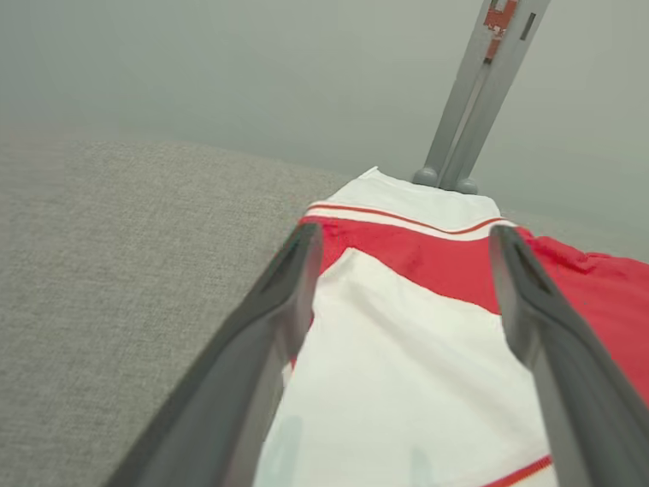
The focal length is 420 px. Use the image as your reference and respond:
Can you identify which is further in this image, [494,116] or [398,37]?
[494,116]

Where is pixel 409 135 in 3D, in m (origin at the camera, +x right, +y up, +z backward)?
(0.130, 0.166, -0.620)

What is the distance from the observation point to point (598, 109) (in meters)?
0.556

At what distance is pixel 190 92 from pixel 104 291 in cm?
46.9

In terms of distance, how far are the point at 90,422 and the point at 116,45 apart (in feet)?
1.820

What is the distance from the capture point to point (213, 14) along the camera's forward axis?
538mm

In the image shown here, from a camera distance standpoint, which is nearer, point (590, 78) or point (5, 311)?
point (5, 311)

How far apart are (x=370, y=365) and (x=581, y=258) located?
7.77 inches

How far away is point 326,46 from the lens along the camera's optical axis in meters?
0.549

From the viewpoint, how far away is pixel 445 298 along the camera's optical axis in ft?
0.756

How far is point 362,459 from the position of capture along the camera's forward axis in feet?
0.528

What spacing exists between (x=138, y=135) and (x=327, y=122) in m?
0.330

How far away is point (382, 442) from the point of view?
0.166 meters

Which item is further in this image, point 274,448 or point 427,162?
point 427,162

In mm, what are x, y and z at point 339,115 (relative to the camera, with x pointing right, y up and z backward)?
(24, 189, -610)

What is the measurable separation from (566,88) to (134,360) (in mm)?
617

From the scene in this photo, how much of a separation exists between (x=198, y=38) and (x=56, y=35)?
184 millimetres

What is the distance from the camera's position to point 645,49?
49.5 cm

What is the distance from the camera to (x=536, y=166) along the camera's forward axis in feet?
2.058

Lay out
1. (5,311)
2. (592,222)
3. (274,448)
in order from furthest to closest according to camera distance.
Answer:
1. (592,222)
2. (5,311)
3. (274,448)

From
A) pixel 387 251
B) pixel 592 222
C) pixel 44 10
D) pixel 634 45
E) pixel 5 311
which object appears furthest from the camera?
pixel 592 222

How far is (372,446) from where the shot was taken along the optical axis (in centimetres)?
16.4

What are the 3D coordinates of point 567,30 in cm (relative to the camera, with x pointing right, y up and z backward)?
(32.3, 28.6, -49.4)
